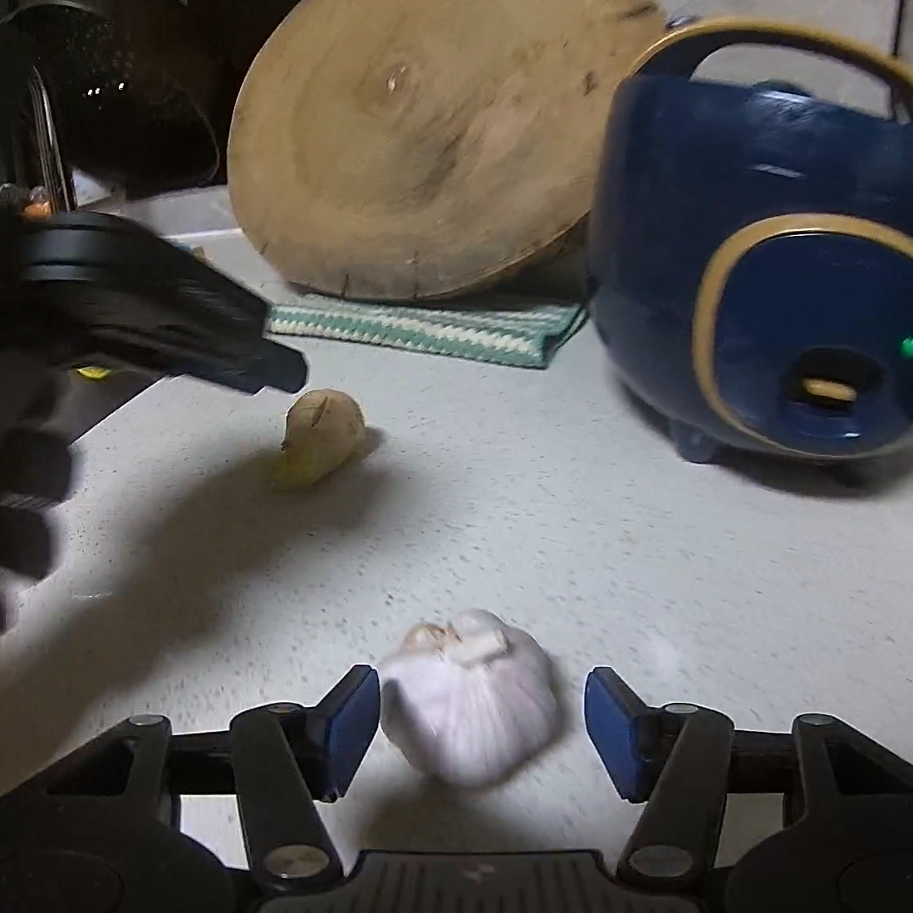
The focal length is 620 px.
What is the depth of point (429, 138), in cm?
38.3
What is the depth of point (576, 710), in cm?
19.4
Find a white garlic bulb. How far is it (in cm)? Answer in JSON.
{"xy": [471, 698], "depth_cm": 16.0}
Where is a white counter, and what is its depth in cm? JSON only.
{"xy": [721, 569], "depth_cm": 24.2}
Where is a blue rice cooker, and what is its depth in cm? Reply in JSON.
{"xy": [787, 278], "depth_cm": 19.8}
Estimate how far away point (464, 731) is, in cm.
15.8
